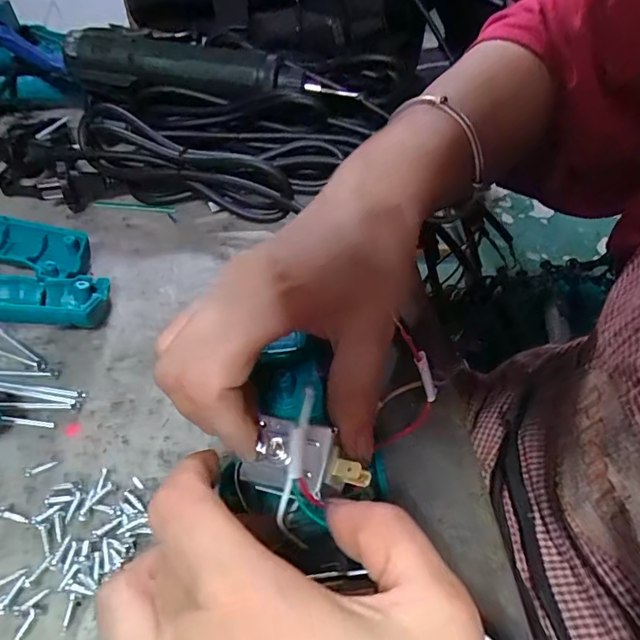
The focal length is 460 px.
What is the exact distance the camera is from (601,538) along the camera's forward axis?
0.227 m

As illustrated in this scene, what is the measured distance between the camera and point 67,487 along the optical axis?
21.2cm

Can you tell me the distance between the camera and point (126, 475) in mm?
218

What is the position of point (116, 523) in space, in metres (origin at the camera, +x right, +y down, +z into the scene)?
(-0.090, 0.090, 0.201)

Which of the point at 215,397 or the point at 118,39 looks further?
the point at 118,39

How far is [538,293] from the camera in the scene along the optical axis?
143.8 cm

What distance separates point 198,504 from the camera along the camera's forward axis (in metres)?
0.127

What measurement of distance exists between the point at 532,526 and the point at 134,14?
644 mm

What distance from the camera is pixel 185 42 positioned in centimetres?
40.9

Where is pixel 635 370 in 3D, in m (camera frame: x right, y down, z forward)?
(0.128, 0.021, 0.190)

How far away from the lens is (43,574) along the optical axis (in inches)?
7.44

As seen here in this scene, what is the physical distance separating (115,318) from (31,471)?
10.1cm

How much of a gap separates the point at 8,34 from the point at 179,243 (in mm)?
259

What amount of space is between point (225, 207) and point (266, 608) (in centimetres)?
28.9

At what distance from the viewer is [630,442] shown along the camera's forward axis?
0.191 m

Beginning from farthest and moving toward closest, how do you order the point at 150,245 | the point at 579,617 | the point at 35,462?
the point at 150,245, the point at 579,617, the point at 35,462

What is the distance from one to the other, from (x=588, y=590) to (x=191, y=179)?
36.0 centimetres

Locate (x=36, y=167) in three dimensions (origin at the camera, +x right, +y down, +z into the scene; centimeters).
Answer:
(-22.1, -11.8, 36.2)

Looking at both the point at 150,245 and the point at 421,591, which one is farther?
the point at 150,245

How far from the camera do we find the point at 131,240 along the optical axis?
0.335m

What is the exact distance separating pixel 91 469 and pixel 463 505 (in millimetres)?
177

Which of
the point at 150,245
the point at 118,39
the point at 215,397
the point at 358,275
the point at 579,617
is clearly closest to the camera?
the point at 215,397

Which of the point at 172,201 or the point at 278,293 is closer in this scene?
the point at 278,293
